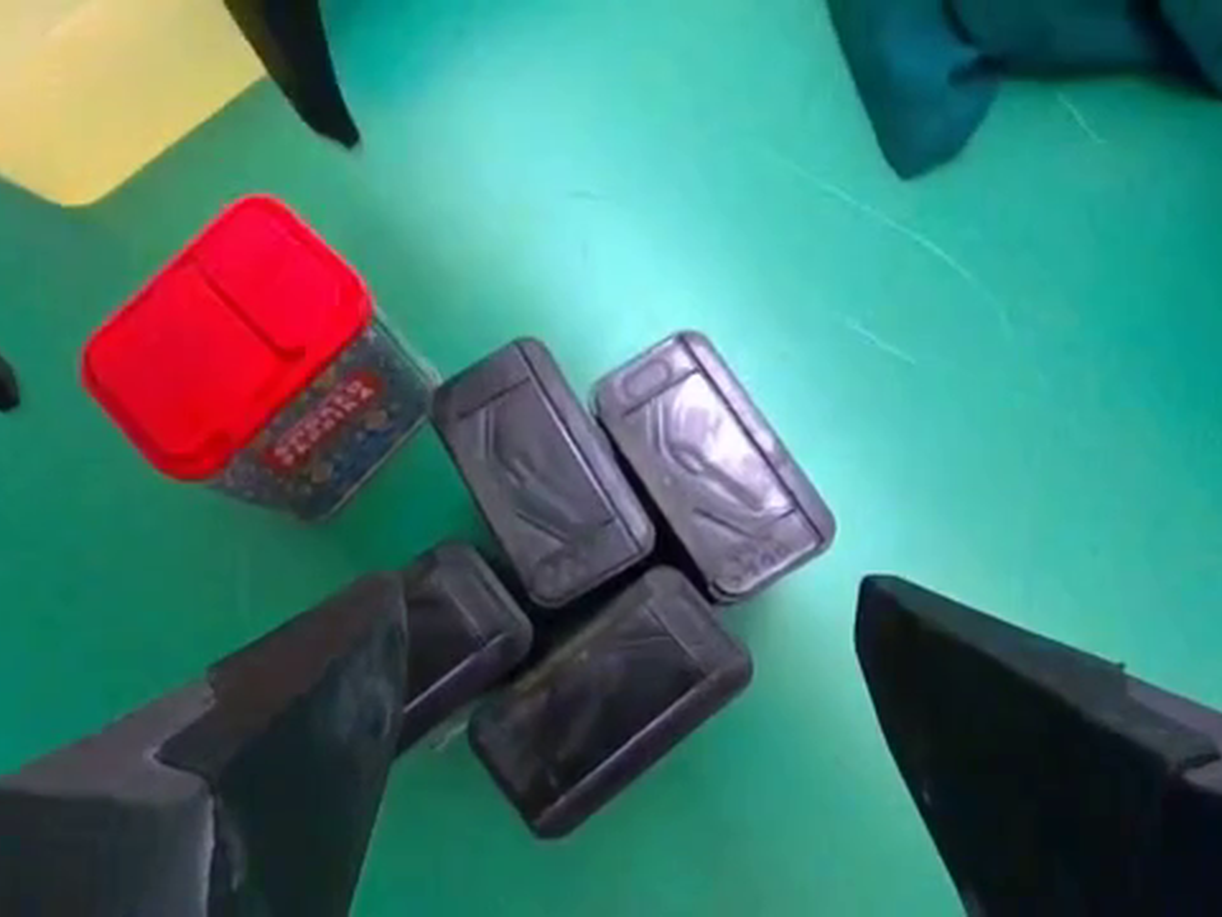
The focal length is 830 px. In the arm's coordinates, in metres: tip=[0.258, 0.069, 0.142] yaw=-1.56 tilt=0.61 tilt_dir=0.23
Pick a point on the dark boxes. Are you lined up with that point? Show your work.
Dark boxes: at (602, 561)
Going straight down, the gripper lands at: (651, 626)
Gap right in the image: about -0.010 m
Gap up in the image: about 0.013 m
Image right, in the arm's axes = (cos(yaw), sin(yaw)) = (cos(-1.56), sin(-1.56)) = (0.011, -1.000)
Image up, in the arm's axes = (-sin(yaw), cos(yaw)) = (1.000, 0.011)
Move = gap right * image right + gap up * image up = -0.010 * (0.011, -1.000) + 0.013 * (1.000, 0.011) = (0.013, 0.010) m
Target = tip + move = (0.258, 0.069) + (0.013, 0.010) = (0.271, 0.079) m
Length of the move = sqrt(0.013^2 + 0.010^2) = 0.016 m
Lined up (within 0.02 m)? 0.016 < 0.02, so yes
